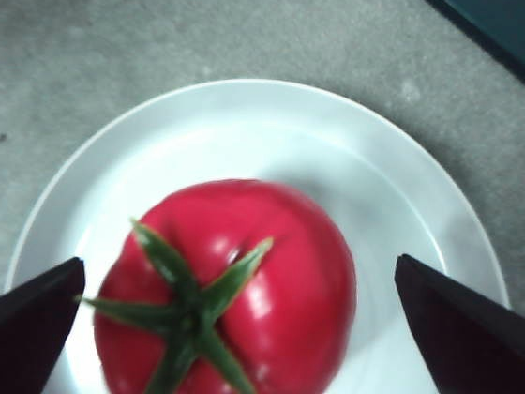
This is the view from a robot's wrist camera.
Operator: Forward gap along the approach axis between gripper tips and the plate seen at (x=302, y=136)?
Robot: Around 6 cm to go.
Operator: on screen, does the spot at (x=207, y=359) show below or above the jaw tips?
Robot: In the 2D image, the spot at (x=207, y=359) is below the jaw tips.
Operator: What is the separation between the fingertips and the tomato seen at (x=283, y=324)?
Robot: About 2 cm straight-line.
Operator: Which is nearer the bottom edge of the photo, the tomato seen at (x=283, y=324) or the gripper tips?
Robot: The tomato seen at (x=283, y=324) is closer to the bottom edge than the gripper tips.
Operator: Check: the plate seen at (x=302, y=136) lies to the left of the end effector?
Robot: no
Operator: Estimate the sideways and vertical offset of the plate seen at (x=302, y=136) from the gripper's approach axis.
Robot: The gripper should go 3 cm to the right and 2 cm up.
